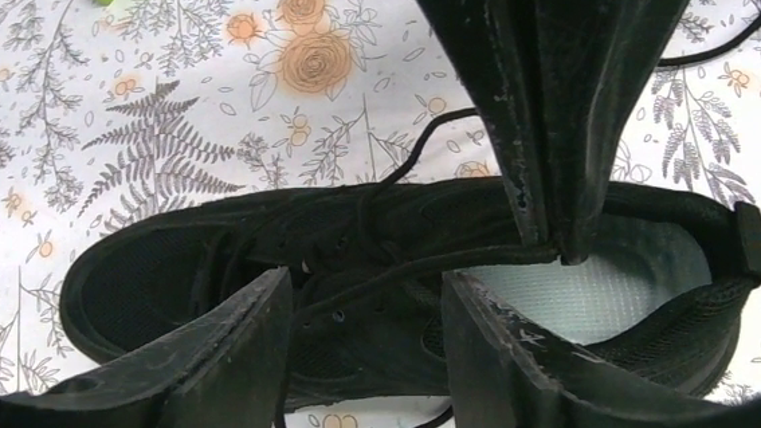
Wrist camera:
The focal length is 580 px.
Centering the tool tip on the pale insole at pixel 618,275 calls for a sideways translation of nine centimetres to the right.
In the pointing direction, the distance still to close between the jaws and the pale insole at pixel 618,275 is four centimetres.
